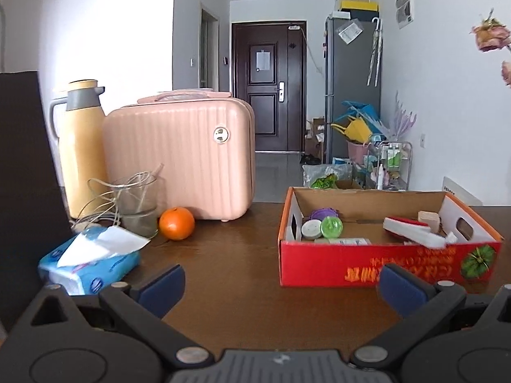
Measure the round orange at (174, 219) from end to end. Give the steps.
True size ≈ 5.8 cm
Edges: (172, 208), (180, 240)
Size in the image = √((180 − 172)² + (240 − 208)²) = 33 px
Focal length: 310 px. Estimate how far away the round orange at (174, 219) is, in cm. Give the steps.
Depth = focal length × true size / size in the image = 310 × 5.8 / 33 = 54.5 cm
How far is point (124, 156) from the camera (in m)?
0.545
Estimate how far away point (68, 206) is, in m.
0.641
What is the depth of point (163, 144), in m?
0.538
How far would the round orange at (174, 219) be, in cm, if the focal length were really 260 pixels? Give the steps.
Depth = focal length × true size / size in the image = 260 × 5.8 / 33 = 45.7 cm
